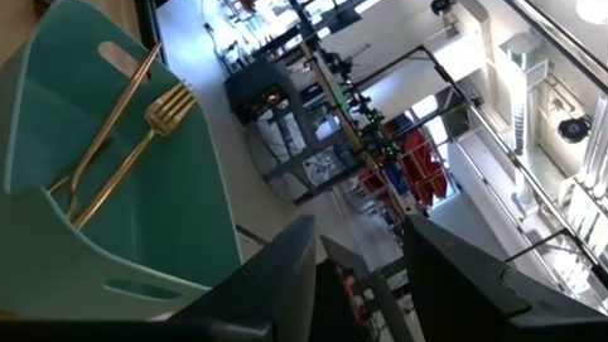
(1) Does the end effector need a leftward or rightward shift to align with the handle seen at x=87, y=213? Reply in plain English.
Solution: With respect to the fingers, the handle seen at x=87, y=213 is located on the left.
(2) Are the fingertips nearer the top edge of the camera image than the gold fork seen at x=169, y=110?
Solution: No.
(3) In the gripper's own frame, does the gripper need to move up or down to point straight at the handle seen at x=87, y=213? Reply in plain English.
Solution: To aim directly at the handle seen at x=87, y=213, the end effector must shift, in its own frame, down.
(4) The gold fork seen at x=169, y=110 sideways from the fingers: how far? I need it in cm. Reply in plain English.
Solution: The left-right offset of the gold fork seen at x=169, y=110 with respect to the end effector is 14.6 cm left.
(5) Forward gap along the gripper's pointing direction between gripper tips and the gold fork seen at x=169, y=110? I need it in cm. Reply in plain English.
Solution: Along the gripper's pointing direction, the gold fork seen at x=169, y=110 lies ahead of the fingertips by 24.3 cm.
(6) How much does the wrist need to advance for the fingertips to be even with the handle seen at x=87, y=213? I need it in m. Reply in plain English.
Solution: Only counting the approach direction, the handle seen at x=87, y=213 is forward of the fingertip plane by 0.131 m.
